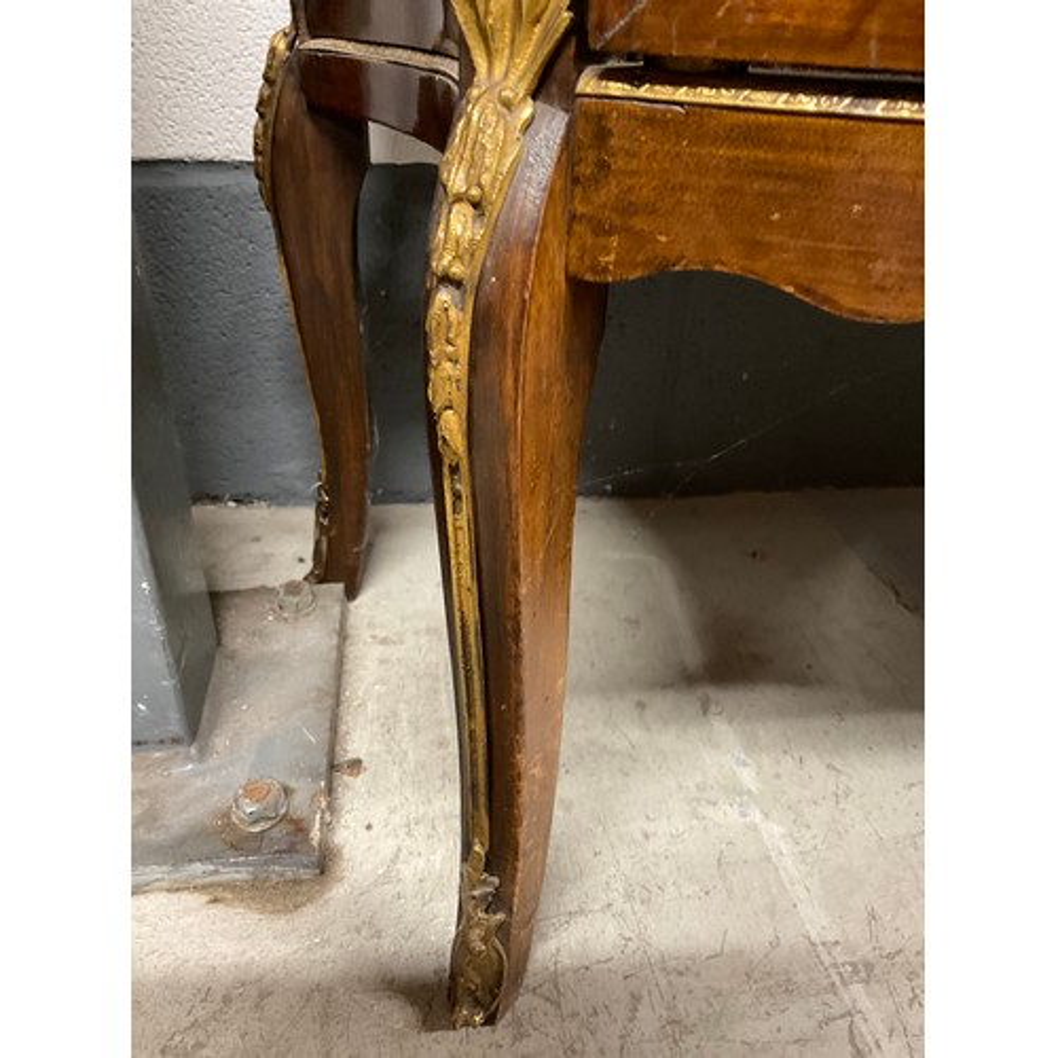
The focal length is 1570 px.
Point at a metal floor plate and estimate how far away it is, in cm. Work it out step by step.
Position in the image: (246, 748)
Edge pixels: (189, 885), (318, 585)
Size in pixels = √((318 − 189)² + (885 − 585)²) = 327 px
Real size ≈ 16.7 cm
Depth = focal length × real size / size in pixels = 1570 × 16.7 / 327 = 80.2 cm
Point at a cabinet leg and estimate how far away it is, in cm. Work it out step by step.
Position in the image: (504, 515)
Edge pixels: (479, 96), (485, 1023)
Size in pixels = √((485 − 479)² + (1023 − 96)²) = 927 px
Real size ≈ 32.4 cm
Depth = focal length × real size / size in pixels = 1570 × 32.4 / 927 = 54.9 cm
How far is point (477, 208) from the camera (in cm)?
50.9
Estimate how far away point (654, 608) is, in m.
0.955
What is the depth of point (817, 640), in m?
0.928
